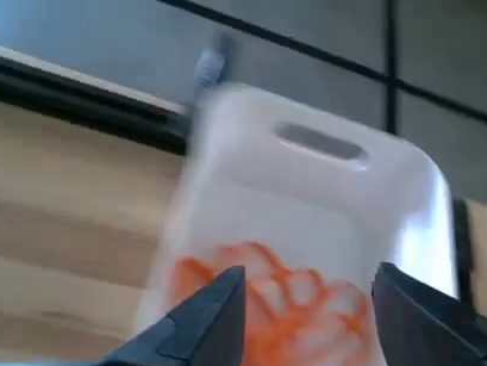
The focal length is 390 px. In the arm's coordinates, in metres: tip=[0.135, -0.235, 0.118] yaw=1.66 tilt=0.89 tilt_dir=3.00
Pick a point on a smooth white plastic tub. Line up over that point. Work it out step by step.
Smooth white plastic tub: at (345, 209)
Spot straight below the gripper: (232, 352)
Offset right in the picture ≈ 0.071 m
Offset up in the picture ≈ 0.095 m
Picture right, in the arm's axes = (cos(yaw), sin(yaw)) = (cos(1.66), sin(1.66)) = (-0.089, 0.996)
Picture up, in the arm's axes = (-sin(yaw), cos(yaw)) = (-0.996, -0.089)
Move = offset right × picture right + offset up × picture up = 0.071 × (-0.089, 0.996) + 0.095 × (-0.996, -0.089) = (-0.101, 0.062) m
Goal = tip + move = (0.135, -0.235) + (-0.101, 0.062) = (0.034, -0.173) m
Length of the move = √((-0.101)² + 0.062²) = 0.119 m
Already lined up (within 0.02 m)? 0.119 ≥ 0.02, so no
